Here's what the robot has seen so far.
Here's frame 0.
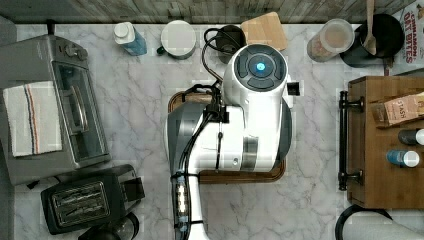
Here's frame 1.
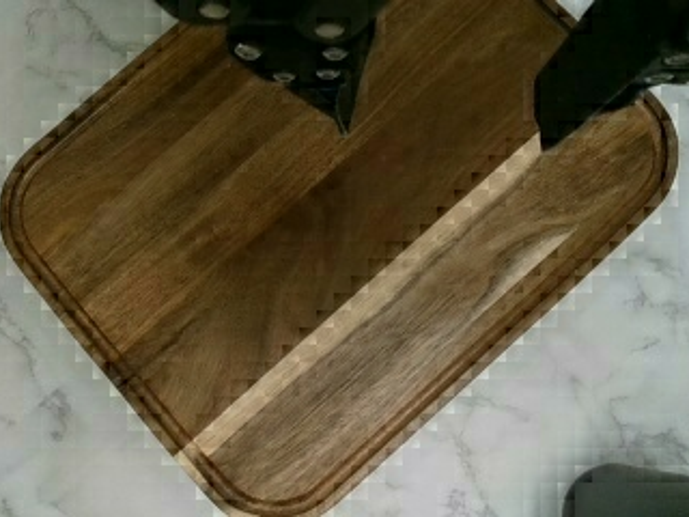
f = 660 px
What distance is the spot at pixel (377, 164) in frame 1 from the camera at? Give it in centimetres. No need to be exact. 45 cm
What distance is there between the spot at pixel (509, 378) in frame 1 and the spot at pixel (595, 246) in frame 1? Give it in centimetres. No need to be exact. 10 cm
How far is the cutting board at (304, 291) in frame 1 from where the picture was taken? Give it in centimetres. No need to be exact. 44 cm
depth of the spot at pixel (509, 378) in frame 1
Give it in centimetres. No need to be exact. 44 cm
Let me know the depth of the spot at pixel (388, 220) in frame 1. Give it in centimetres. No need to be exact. 44 cm
